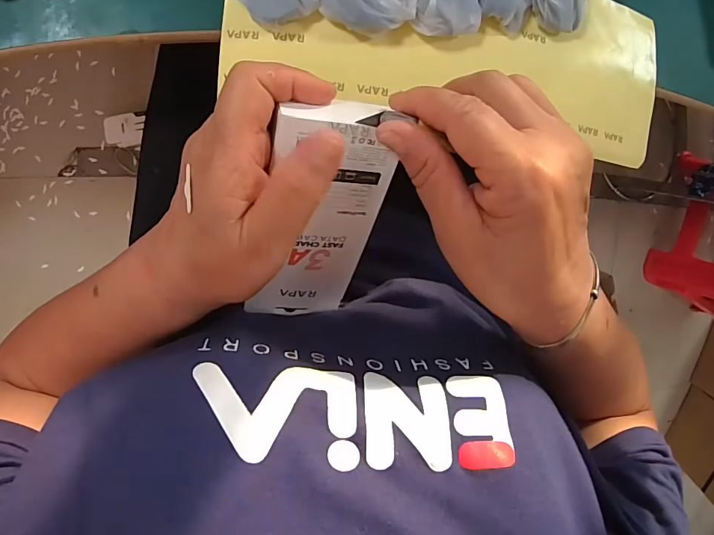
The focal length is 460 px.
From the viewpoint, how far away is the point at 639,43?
278 mm

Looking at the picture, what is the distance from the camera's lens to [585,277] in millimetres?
218

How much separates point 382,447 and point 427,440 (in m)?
0.020

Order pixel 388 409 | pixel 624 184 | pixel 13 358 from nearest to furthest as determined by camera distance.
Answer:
pixel 388 409 < pixel 13 358 < pixel 624 184

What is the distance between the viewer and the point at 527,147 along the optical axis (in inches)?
6.76

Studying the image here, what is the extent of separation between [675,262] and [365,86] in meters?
1.357

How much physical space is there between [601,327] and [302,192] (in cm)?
18.4

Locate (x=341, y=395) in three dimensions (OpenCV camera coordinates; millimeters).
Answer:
(-5, 56, 199)

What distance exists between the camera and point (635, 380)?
281mm

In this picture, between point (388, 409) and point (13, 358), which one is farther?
point (13, 358)

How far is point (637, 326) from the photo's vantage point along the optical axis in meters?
1.290

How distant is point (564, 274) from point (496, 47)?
6.03 inches

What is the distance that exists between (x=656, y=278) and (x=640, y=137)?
1183 mm

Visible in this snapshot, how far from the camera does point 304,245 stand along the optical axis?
24.5 centimetres

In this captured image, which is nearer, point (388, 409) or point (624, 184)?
point (388, 409)

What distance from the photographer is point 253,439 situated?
17.5 cm

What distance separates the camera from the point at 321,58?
0.253 metres

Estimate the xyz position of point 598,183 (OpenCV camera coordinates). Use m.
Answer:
(0.689, -0.213, 1.155)

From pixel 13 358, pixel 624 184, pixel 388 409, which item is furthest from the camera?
pixel 624 184

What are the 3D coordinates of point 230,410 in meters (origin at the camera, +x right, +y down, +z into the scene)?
(-0.051, 0.061, 0.182)

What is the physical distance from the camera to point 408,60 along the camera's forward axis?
0.260 m

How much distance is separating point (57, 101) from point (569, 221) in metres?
1.088
